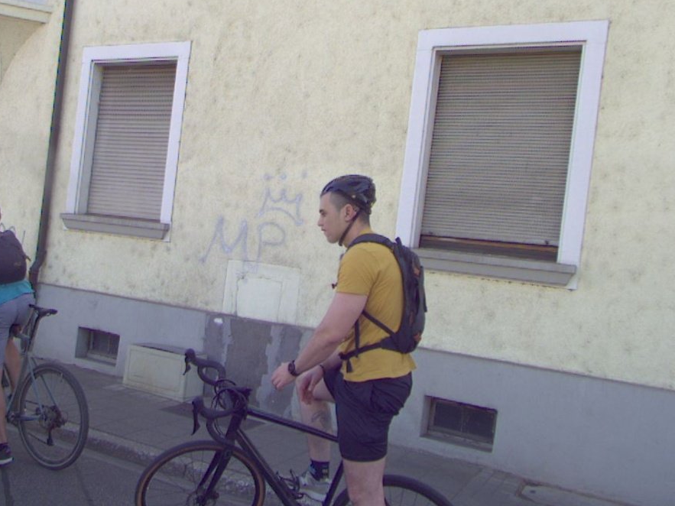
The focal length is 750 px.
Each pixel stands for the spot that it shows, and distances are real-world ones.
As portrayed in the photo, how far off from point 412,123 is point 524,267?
1590mm

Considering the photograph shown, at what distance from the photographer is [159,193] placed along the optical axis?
8234 millimetres

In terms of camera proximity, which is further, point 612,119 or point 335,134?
point 335,134

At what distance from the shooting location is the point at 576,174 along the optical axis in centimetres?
650

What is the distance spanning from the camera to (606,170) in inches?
254

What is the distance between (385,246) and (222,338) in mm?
4479

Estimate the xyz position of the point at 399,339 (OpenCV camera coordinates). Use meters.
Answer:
(0.26, 0.36, 3.36)

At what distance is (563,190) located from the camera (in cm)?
669

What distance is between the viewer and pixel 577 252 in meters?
6.46

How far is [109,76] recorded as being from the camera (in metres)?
8.60

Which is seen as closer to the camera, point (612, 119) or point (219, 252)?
point (612, 119)

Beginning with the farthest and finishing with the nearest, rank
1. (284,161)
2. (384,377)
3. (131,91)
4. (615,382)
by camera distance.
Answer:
1. (131,91)
2. (284,161)
3. (615,382)
4. (384,377)

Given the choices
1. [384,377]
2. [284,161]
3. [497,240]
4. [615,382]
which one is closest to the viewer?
[384,377]

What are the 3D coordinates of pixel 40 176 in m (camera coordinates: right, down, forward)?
(-3.59, -0.90, 8.74)

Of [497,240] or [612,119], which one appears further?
[497,240]

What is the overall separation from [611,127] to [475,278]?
61.3 inches

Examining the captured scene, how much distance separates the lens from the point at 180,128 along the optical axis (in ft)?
26.2

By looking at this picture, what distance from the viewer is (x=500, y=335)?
21.9ft

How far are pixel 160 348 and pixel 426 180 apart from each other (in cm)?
311

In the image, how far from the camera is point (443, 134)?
711 cm

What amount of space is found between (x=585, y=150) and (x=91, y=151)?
5300 millimetres

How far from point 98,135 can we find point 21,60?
5.05ft

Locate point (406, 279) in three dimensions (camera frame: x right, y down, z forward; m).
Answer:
(0.29, 0.11, 3.35)
